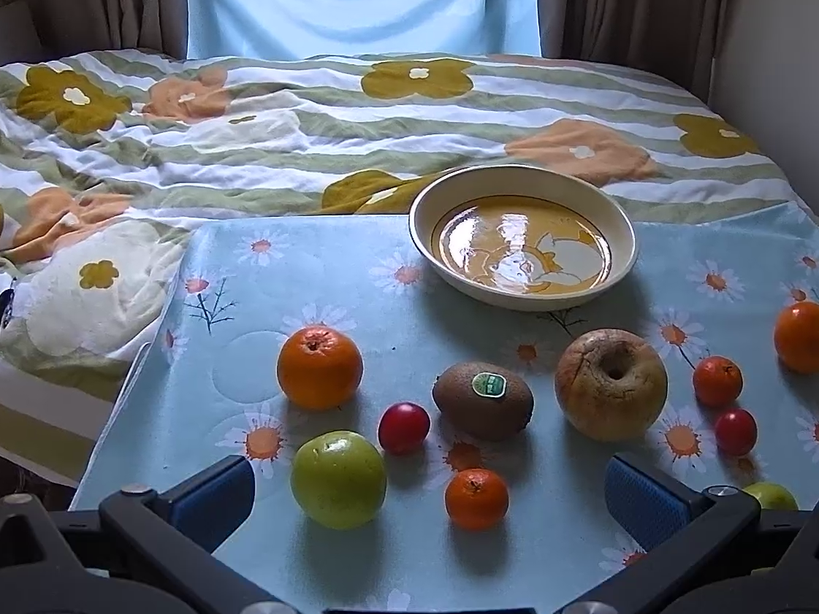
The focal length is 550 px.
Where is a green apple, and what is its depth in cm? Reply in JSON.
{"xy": [337, 470], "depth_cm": 27.9}
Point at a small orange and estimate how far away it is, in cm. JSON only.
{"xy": [318, 369], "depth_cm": 33.8}
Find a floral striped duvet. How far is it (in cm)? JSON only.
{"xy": [74, 177], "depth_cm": 91.8}
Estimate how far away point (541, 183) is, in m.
0.514
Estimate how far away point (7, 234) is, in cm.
77.2
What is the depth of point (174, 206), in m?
0.873
